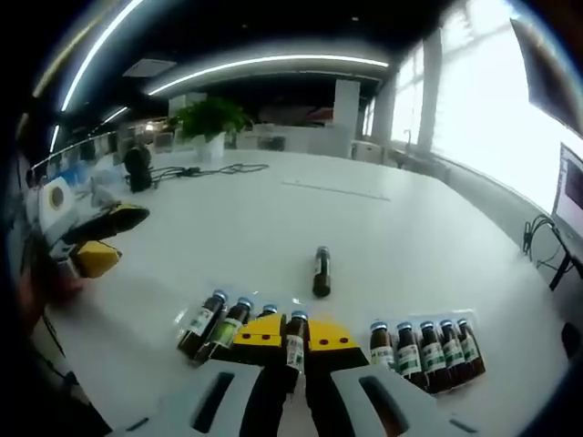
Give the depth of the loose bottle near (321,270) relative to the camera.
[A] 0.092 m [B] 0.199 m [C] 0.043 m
B
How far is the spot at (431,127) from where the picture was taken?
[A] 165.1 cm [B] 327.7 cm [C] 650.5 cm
A
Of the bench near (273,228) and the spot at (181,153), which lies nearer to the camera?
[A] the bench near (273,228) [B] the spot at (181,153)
A
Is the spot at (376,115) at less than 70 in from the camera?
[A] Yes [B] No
B
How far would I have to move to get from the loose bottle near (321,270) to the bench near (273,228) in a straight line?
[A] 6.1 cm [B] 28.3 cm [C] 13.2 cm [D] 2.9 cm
C
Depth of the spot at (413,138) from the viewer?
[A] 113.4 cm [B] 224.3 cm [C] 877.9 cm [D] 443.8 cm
B
